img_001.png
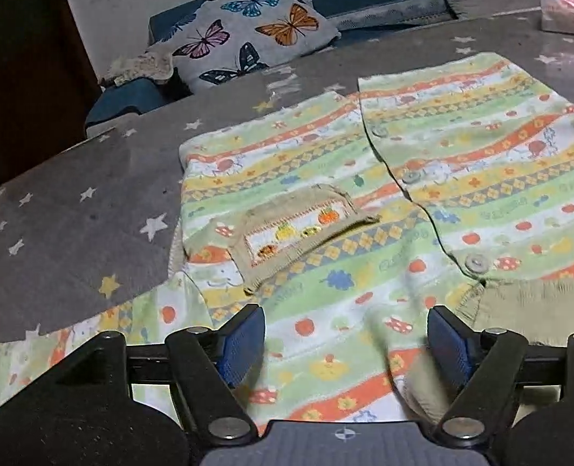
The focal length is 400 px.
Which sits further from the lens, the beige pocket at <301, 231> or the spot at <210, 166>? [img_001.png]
The spot at <210, 166>
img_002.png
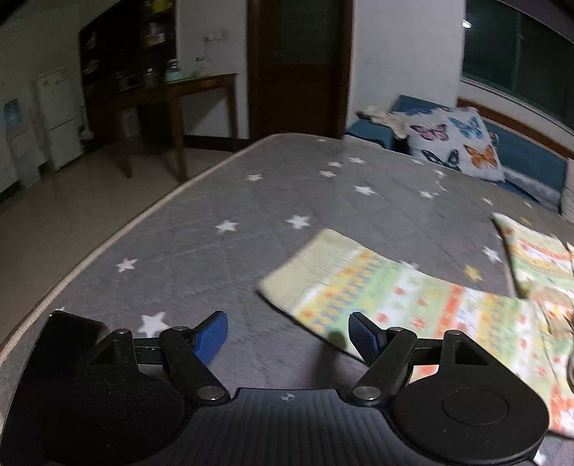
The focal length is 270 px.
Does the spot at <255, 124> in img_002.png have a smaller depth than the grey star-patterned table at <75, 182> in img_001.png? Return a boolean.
False
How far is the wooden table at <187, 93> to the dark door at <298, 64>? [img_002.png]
90.1 cm
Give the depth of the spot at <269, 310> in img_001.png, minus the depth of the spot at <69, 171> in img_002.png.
-222.0 cm
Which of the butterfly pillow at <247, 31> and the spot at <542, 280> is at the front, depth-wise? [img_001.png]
The spot at <542, 280>
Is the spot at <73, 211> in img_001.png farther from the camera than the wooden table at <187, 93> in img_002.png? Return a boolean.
False
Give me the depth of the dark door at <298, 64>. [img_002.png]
174.1 cm
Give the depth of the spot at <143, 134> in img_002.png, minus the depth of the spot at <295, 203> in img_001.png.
284.9 cm
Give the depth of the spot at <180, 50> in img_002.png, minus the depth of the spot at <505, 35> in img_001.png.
142.0 cm
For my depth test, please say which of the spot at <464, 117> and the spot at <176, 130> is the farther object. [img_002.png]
The spot at <176, 130>
